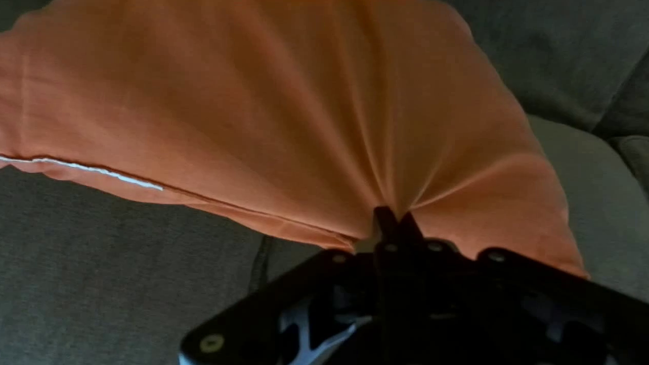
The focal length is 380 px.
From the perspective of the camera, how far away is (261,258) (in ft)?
1.205

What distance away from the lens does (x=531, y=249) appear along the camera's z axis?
0.147 metres

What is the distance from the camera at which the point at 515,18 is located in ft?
1.845

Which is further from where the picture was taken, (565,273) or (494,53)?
(494,53)

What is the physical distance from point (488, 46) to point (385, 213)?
549 mm

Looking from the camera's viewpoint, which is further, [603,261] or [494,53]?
[494,53]

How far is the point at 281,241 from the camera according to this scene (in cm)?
38.3

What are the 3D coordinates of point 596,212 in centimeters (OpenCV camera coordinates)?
(38.1, 4.3, 52.6)

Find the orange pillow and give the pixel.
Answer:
(242, 115)

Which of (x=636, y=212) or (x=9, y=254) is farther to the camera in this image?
(x=636, y=212)

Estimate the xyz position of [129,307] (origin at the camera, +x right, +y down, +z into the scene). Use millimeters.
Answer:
(-154, 99, 298)

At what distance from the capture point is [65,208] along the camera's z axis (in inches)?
11.85

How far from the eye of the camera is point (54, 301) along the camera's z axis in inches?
11.15

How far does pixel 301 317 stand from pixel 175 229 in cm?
25.8

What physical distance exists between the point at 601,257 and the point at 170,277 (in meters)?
0.530

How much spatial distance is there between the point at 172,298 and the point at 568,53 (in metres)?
0.665

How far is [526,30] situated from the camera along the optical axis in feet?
1.881

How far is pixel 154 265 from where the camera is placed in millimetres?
311
